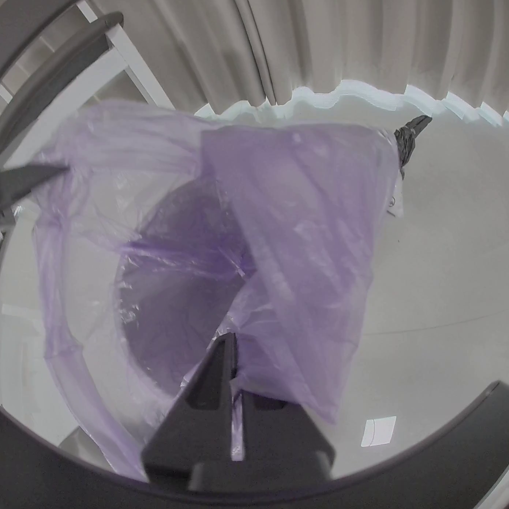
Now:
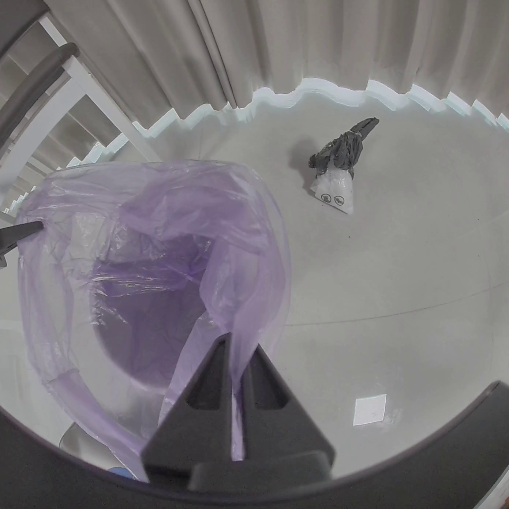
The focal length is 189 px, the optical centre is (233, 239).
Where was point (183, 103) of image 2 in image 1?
[219, 99]
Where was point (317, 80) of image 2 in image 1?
[355, 82]
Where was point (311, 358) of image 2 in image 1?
[355, 374]
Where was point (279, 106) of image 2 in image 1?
[317, 107]
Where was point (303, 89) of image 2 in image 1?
[341, 90]
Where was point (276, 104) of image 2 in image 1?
[314, 104]
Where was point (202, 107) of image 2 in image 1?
[238, 104]
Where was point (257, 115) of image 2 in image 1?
[295, 113]
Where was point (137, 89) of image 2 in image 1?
[173, 81]
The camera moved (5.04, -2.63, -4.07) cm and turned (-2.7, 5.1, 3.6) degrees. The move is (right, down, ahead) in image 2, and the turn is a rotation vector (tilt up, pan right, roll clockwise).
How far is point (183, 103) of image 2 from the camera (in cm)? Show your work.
Match in image 1: (219, 99)
Lens distortion: too large to triangulate
Depth by eye ≈ 58.9 cm
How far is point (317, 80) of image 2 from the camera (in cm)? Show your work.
Match in image 1: (355, 82)
Lens distortion: too large to triangulate
Depth by eye ≈ 52.2 cm
